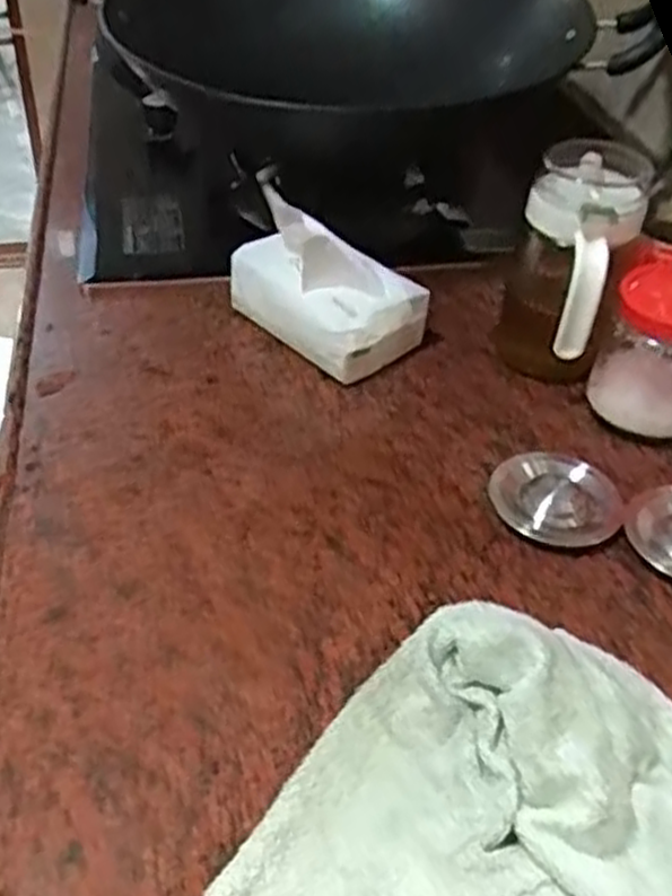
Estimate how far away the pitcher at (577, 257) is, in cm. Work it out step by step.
Opposite edges: (609, 139), (529, 376)
Actual size ≈ 18.7 cm
Size in pixels = sqrt((609 - 529)^2 + (376 - 139)^2) = 250 px
Focal length ≈ 860 px
Depth = focal length * actual size / size in pixels = 860 * 18.7 / 250 = 64.3 cm
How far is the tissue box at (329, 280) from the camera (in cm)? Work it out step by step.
Opposite edges: (260, 174), (416, 347)
Actual size ≈ 18.9 cm
Size in pixels = sqrt((416 - 260)^2 + (347 - 174)^2) = 233 px
Depth = focal length * actual size / size in pixels = 860 * 18.9 / 233 = 69.8 cm
